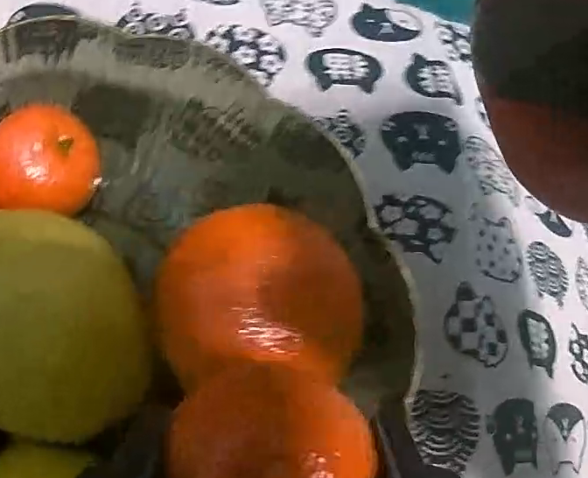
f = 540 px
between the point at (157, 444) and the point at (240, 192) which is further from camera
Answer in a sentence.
Looking at the point at (157, 444) and the point at (240, 192), the one further back is the point at (240, 192).
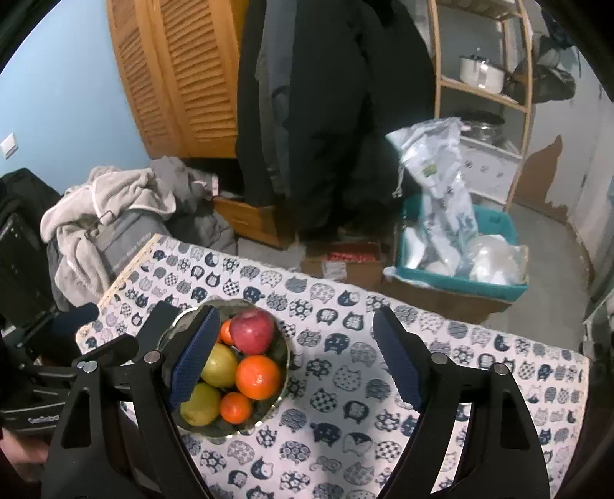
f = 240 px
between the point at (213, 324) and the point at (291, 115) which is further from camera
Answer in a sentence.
Looking at the point at (213, 324) and the point at (291, 115), the one further back is the point at (291, 115).
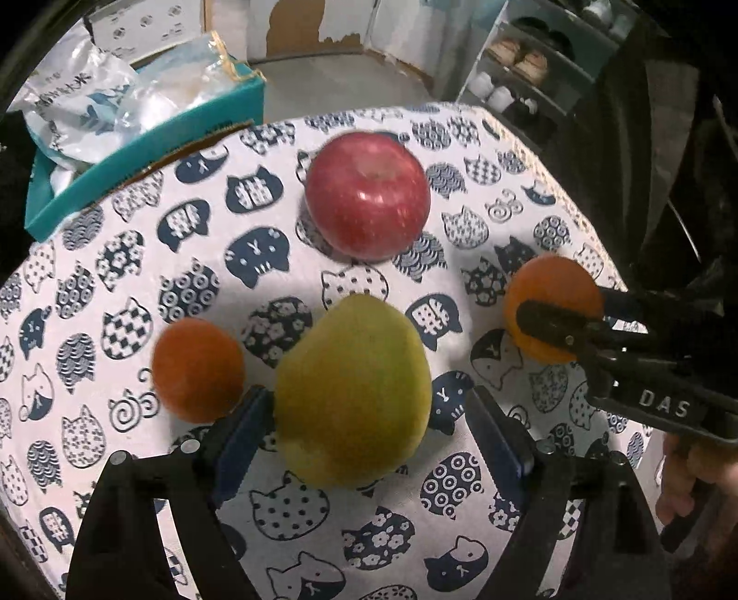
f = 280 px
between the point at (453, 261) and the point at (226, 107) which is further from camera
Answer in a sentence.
Looking at the point at (453, 261) and the point at (226, 107), the one further back is the point at (226, 107).
